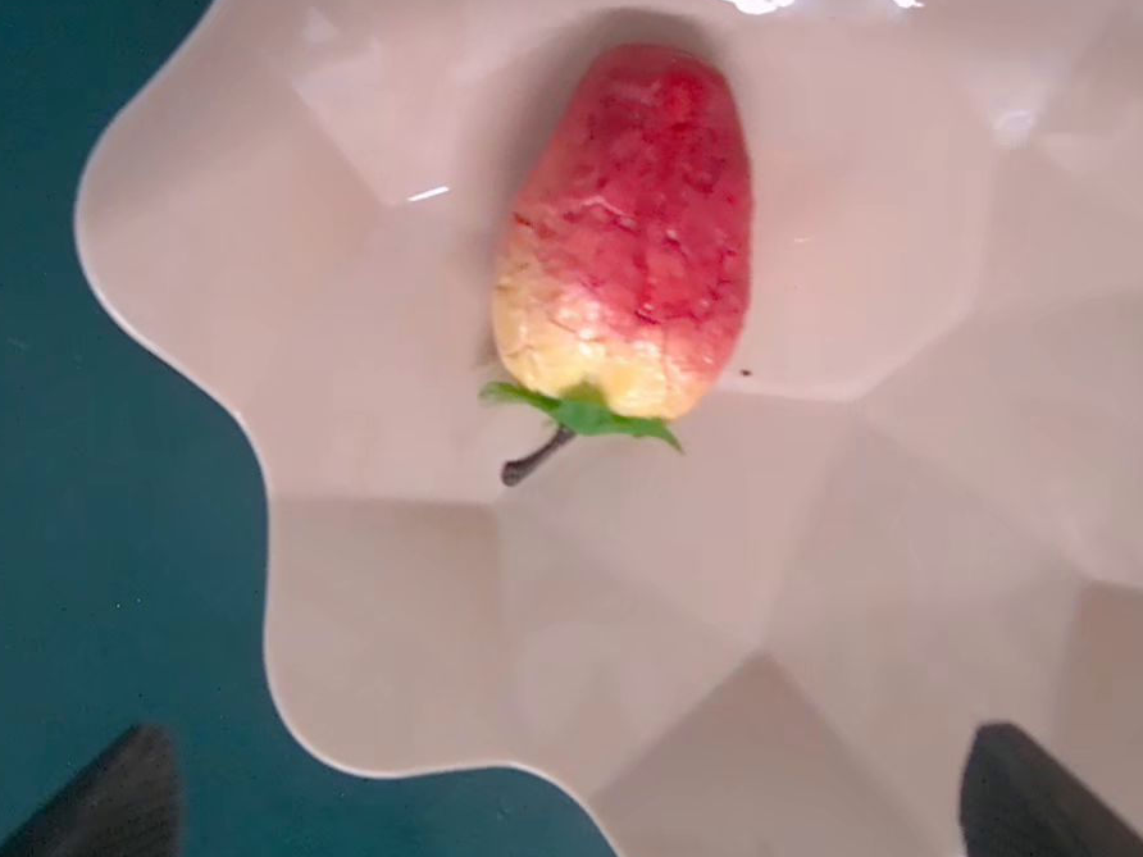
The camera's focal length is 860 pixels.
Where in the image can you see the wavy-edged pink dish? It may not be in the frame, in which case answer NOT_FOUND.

1082,486

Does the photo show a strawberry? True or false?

True

